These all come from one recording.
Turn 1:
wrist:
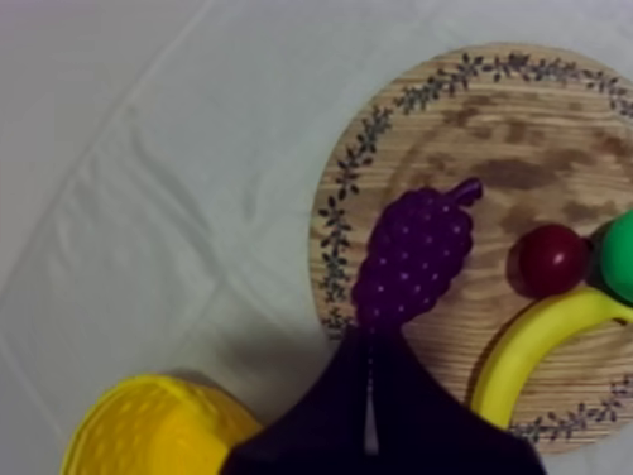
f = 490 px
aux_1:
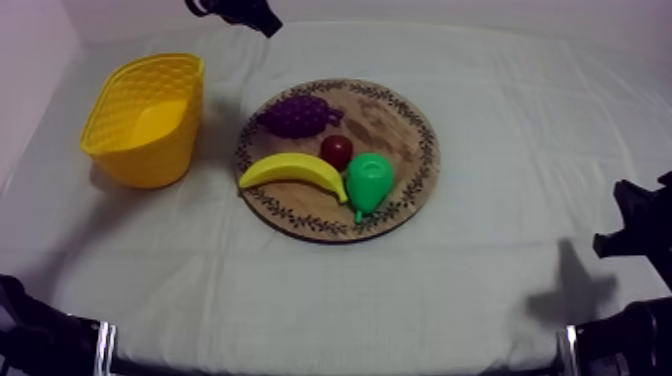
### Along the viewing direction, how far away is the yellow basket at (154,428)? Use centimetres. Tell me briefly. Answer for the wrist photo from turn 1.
The depth is 40.6 centimeters.

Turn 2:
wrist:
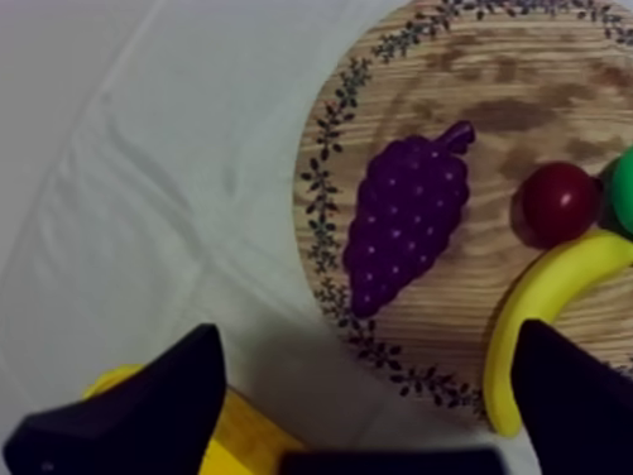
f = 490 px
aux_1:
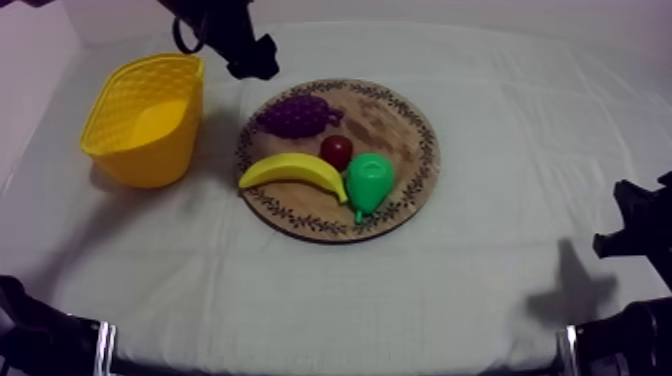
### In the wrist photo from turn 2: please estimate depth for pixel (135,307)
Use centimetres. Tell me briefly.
About 41.3 centimeters from the camera.

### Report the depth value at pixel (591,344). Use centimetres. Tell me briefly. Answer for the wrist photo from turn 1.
32.4 centimeters, roughly.

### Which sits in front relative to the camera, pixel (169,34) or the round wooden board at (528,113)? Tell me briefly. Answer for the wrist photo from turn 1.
The round wooden board at (528,113) is closer.

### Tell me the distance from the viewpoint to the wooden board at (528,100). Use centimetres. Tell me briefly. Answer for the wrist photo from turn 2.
It's roughly 31.7 centimeters from the lens.

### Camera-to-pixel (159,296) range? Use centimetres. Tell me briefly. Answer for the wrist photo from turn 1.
Looks like 43.6 centimeters.

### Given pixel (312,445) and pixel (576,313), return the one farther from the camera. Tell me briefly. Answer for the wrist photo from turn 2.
Looks like pixel (312,445).

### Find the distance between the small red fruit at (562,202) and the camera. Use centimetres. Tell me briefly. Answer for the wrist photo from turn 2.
About 26.4 centimeters from the camera.

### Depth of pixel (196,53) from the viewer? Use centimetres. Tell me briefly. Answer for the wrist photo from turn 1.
46.1 centimeters from the camera.

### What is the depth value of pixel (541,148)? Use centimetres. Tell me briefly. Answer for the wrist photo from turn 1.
35.2 centimeters, roughly.

